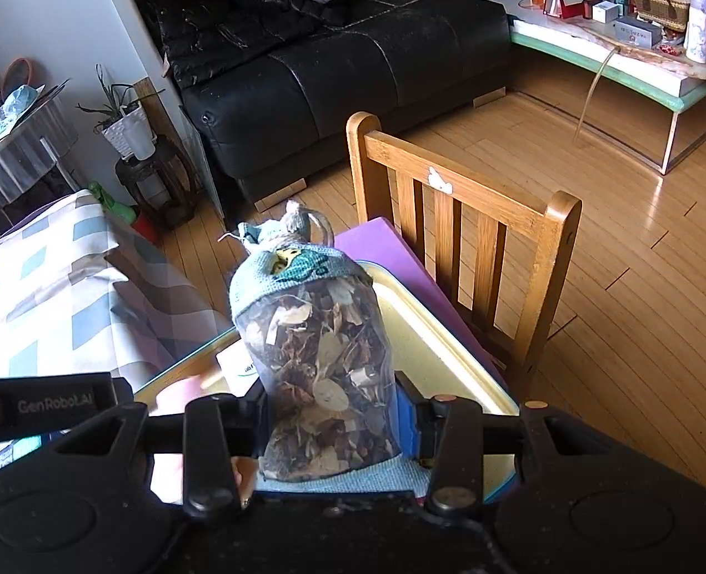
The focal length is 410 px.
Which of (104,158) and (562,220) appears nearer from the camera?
(562,220)

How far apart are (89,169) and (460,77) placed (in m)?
1.143

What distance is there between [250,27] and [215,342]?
1051 mm

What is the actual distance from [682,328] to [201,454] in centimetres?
87.1

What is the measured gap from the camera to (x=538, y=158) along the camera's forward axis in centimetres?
100.4

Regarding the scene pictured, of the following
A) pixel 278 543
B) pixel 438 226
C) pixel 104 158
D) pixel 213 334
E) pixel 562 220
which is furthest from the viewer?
pixel 104 158

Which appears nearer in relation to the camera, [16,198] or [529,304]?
[529,304]

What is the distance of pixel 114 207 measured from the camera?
3.427ft

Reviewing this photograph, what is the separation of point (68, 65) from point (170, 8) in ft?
1.094

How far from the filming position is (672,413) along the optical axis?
531 millimetres

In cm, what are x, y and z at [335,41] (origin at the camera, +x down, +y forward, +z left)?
(-63.3, 93.9, 3.9)

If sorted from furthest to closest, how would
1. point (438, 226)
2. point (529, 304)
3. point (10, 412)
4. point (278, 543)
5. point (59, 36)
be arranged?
point (59, 36) → point (438, 226) → point (529, 304) → point (10, 412) → point (278, 543)

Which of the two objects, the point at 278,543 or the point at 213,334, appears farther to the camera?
the point at 213,334

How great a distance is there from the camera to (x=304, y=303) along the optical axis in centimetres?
11.8

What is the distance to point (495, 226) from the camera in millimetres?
303

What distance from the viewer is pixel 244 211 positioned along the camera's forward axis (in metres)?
1.104

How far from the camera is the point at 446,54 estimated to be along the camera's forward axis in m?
1.000

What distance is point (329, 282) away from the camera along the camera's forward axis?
121 millimetres

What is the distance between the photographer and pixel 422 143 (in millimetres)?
1153

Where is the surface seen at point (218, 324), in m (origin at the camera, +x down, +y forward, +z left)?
(0.052, 0.553, 0.187)

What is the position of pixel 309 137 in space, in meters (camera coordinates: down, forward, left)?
(-0.376, 0.992, 0.107)

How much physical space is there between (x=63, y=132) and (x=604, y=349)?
4.111ft

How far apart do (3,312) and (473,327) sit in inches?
25.23
